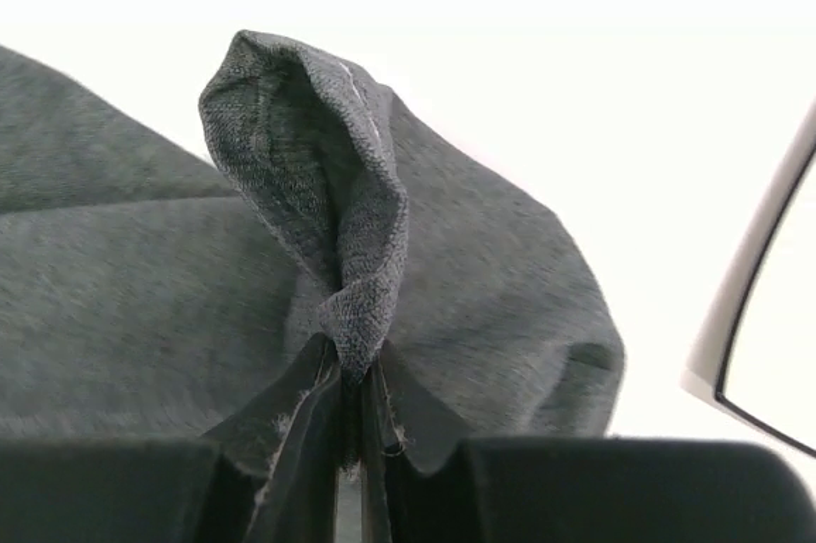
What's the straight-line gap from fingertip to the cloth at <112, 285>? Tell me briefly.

The gap from the gripper tips to the cloth at <112, 285> is around 8.6 cm.

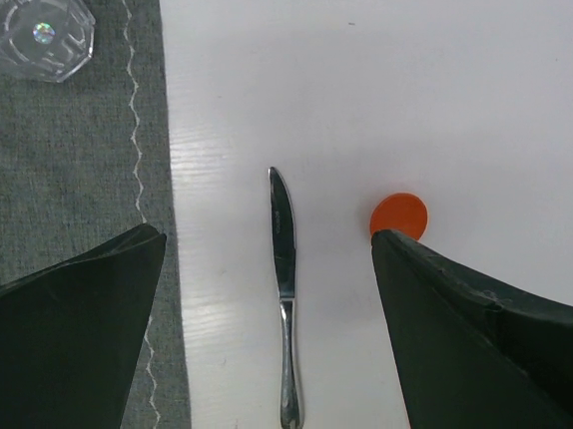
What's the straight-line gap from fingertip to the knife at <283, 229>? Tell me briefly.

The gap from the gripper tips to the knife at <283, 229> is around 12.1 cm.

